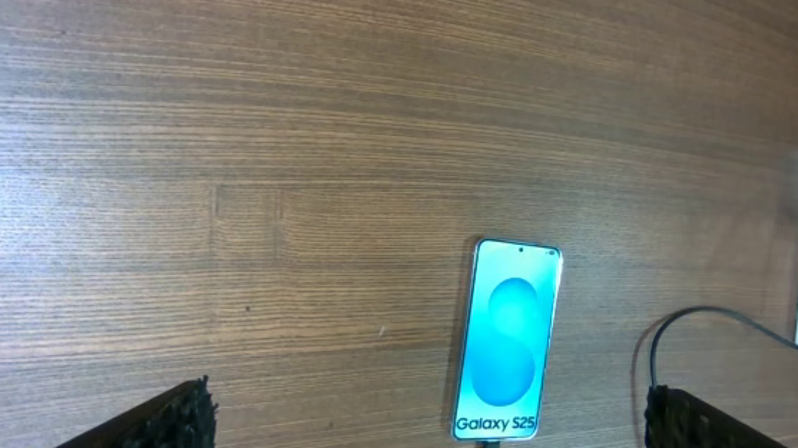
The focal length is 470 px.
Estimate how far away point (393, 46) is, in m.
0.303
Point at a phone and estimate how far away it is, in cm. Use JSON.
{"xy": [516, 266], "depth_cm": 33.5}
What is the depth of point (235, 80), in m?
0.272
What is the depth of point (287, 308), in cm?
29.1
